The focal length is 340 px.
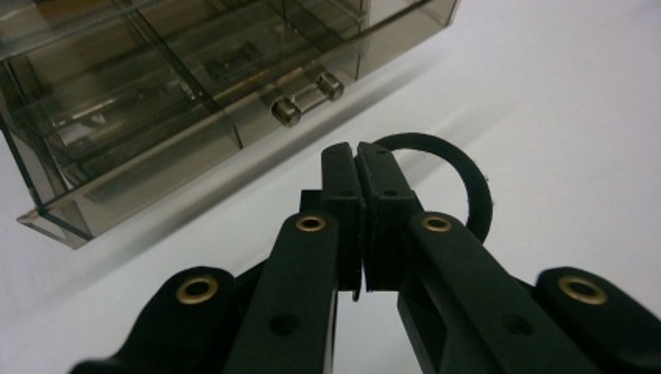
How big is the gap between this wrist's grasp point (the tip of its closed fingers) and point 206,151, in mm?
72

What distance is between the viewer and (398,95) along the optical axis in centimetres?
27.5

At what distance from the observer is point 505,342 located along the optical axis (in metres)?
0.05

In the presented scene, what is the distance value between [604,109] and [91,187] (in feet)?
1.09

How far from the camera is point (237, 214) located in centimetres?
22.1

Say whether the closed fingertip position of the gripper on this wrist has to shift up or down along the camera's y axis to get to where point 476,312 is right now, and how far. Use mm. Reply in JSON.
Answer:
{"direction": "down", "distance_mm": 18}

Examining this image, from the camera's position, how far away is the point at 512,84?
27.8cm

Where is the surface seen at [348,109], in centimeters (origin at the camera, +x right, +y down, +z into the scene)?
(1.4, -6.1, 26.8)

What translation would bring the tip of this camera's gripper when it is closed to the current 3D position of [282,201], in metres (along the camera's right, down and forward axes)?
(-0.041, 0.008, 0.113)

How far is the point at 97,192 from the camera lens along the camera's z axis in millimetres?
118

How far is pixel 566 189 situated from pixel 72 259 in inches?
12.57

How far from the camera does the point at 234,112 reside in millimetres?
138

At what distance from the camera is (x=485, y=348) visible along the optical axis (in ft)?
0.16

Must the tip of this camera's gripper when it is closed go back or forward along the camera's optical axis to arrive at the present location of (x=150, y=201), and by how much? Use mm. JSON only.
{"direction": "forward", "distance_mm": 28}

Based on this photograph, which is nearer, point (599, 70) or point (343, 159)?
point (343, 159)

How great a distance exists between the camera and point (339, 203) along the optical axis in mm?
85

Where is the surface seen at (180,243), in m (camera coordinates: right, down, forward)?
(-0.094, 0.035, 0.211)

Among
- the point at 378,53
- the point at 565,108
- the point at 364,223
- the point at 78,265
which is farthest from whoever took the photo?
the point at 565,108

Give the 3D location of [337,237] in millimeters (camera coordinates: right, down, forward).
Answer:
(1, 11, 73)

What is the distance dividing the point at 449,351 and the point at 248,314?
3.6 cm

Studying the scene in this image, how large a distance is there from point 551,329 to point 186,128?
0.408 feet

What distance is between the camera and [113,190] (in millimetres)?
122

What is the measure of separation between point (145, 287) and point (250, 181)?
9.0 centimetres

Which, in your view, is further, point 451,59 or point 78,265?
point 451,59

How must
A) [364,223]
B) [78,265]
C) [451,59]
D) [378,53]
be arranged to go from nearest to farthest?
[364,223] < [378,53] < [78,265] < [451,59]

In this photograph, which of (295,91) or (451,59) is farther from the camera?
(451,59)

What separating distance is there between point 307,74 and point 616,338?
135mm
